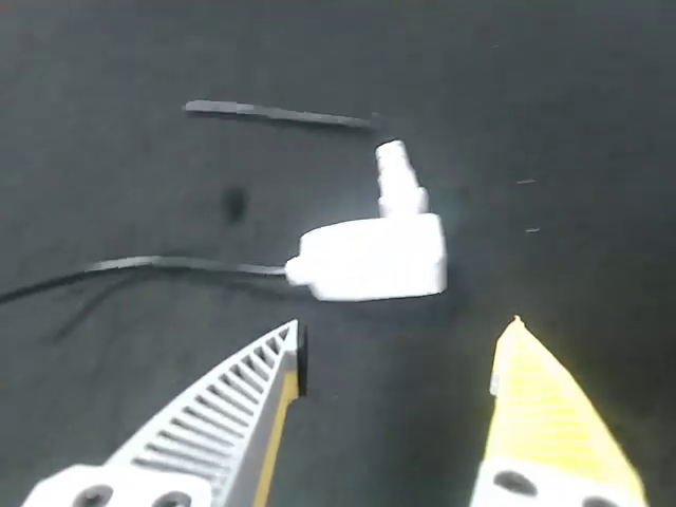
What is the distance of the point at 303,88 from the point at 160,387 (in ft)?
0.537

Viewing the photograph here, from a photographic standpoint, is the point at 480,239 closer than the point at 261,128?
Yes

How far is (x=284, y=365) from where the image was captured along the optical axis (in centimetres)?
10.8

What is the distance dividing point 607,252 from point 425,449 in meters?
0.103

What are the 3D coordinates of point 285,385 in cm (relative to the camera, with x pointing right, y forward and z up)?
(-0.9, 10.8, -3.1)

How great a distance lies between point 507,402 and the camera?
87mm

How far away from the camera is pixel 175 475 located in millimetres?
73

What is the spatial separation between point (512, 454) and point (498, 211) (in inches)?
5.59

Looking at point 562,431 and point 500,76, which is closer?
point 562,431

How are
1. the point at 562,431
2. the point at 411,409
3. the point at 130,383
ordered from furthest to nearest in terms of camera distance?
the point at 130,383 > the point at 411,409 > the point at 562,431

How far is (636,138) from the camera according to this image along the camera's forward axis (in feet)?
0.688

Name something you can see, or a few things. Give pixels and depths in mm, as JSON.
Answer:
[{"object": "white plug", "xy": [371, 259], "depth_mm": 174}, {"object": "black cloth", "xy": [590, 107], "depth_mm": 222}]

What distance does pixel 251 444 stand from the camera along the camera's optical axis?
8.6 centimetres

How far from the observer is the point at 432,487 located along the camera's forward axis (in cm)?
15.8

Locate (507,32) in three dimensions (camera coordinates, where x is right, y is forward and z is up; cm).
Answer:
(9.5, 25.3, 11.3)

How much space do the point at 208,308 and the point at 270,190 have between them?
0.062 m

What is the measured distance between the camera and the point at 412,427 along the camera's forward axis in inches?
6.58

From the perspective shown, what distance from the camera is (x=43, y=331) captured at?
0.211 metres
